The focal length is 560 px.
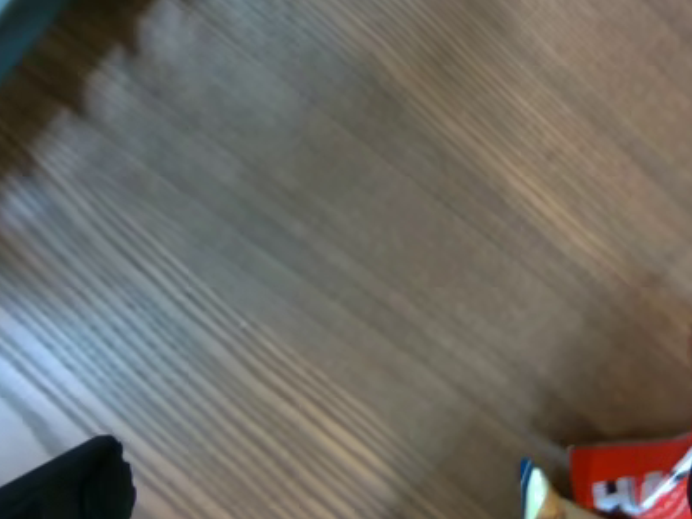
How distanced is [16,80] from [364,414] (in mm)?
219

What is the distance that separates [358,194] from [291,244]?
1.53 inches

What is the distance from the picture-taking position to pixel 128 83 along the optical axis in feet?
0.86

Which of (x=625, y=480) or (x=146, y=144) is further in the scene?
(x=146, y=144)

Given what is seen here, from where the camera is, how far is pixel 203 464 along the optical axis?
0.940 ft

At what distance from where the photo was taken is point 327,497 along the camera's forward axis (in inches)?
11.07

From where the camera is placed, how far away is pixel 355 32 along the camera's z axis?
248 millimetres

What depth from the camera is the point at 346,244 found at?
26.1 cm

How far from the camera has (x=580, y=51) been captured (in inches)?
9.32

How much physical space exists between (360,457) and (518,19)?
216 millimetres

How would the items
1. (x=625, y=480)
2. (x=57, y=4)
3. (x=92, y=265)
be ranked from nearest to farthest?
(x=625, y=480), (x=57, y=4), (x=92, y=265)

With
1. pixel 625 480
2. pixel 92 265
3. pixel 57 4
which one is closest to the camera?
pixel 625 480

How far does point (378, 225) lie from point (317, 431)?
0.10m

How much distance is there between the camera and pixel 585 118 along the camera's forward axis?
0.788ft

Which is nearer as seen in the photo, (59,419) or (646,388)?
(646,388)

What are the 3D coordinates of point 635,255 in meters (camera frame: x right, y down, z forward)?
(0.134, -0.002, 0.245)

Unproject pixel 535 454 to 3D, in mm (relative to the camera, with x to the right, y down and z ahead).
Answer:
(93, 95, 264)

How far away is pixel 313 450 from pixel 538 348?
120 millimetres

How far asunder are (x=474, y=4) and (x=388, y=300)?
0.14 m

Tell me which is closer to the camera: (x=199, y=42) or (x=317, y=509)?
(x=199, y=42)

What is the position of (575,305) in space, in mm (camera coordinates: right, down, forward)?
(107, 21, 252)

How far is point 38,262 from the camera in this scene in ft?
0.92

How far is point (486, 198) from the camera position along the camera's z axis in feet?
0.82
